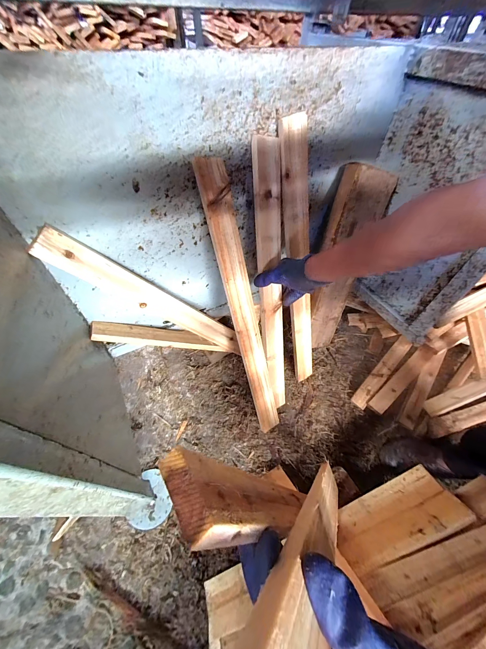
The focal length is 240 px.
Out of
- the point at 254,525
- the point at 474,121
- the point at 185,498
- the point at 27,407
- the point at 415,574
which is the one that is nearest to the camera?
the point at 185,498

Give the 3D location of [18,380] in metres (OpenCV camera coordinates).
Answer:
(-0.212, 0.053, 0.230)

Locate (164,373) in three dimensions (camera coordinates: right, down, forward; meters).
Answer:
(-0.241, 0.150, 0.745)

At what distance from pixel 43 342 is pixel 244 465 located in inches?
20.25

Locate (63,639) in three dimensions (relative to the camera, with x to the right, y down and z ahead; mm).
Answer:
(-316, 552, 427)

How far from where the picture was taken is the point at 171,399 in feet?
2.295

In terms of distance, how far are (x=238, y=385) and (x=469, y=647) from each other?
56.3cm

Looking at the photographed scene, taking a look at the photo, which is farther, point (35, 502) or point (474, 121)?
point (474, 121)

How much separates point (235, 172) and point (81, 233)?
289 millimetres

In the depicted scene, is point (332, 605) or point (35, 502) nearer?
point (332, 605)

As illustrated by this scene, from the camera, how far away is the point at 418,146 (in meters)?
0.517

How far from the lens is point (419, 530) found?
42.4cm

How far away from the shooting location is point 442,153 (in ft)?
1.595

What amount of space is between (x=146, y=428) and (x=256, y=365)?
353 millimetres

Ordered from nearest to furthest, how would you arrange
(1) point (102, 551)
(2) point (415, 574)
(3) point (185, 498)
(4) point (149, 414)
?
(3) point (185, 498), (2) point (415, 574), (1) point (102, 551), (4) point (149, 414)

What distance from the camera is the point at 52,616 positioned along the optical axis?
0.445m

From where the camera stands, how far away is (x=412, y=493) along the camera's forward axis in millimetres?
471

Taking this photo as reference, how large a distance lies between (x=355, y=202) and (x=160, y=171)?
0.421 metres

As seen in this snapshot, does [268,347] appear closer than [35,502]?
No

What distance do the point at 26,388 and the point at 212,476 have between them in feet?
0.676

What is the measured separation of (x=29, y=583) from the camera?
0.466m

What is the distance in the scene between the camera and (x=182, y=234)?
0.488 meters

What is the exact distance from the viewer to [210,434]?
0.650 meters
